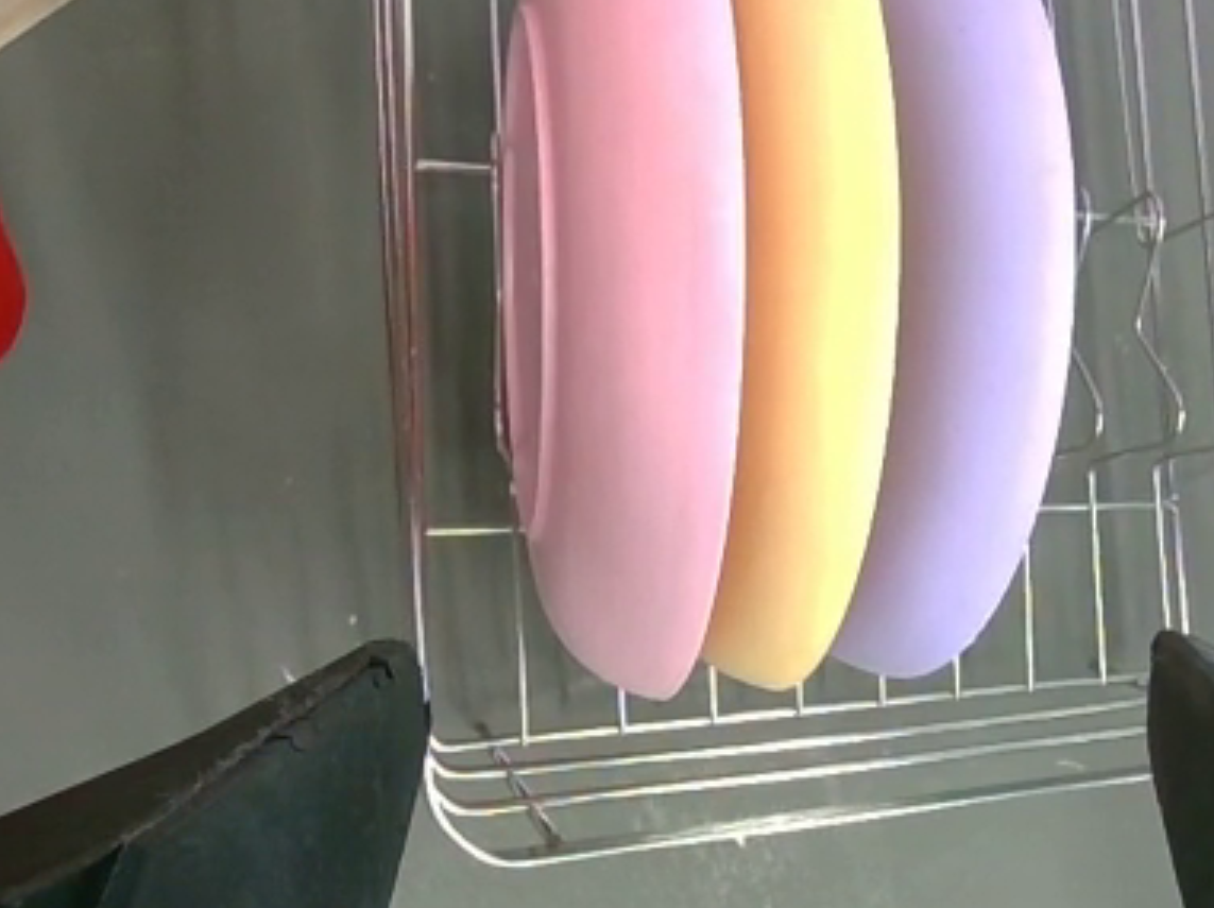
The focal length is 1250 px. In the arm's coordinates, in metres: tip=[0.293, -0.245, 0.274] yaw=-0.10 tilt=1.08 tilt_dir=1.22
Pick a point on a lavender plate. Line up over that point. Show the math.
Lavender plate: at (986, 151)
Where the gripper would land: (438, 684)
Gap right in the picture ≈ 0.064 m
Gap up in the picture ≈ 0.096 m
Picture right, in the arm's axes = (cos(yaw), sin(yaw)) = (cos(-0.10), sin(-0.10)) = (0.995, -0.100)
Picture up, in the arm's axes = (-sin(yaw), cos(yaw)) = (0.100, 0.995)
Move = gap right · picture right + gap up · picture up = 0.064 · (0.995, -0.100) + 0.096 · (0.100, 0.995) = (0.073, 0.089) m
Target = tip + move = (0.293, -0.245) + (0.073, 0.089) = (0.366, -0.156) m
Distance to move = √(0.073² + 0.089²) = 0.115 m
Lined up before moving (within 0.02 m)? 0.115 ≥ 0.02, so no
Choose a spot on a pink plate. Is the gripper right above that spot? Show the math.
Pink plate: at (622, 192)
Where the gripper would land: (438, 684)
Gap right in the picture ≈ -0.004 m
Gap up in the picture ≈ 0.081 m
Picture right, in the arm's axes = (cos(yaw), sin(yaw)) = (cos(-0.10), sin(-0.10)) = (0.995, -0.100)
Picture up, in the arm's axes = (-sin(yaw), cos(yaw)) = (0.100, 0.995)
Move = gap right · picture right + gap up · picture up = -0.004 · (0.995, -0.100) + 0.081 · (0.100, 0.995) = (0.004, 0.081) m
Target = tip + move = (0.293, -0.245) + (0.004, 0.081) = (0.297, -0.164) m
Distance to move = √(0.004² + 0.081²) = 0.081 m
Lined up (within 0.02 m)? 0.081 ≥ 0.02, so no
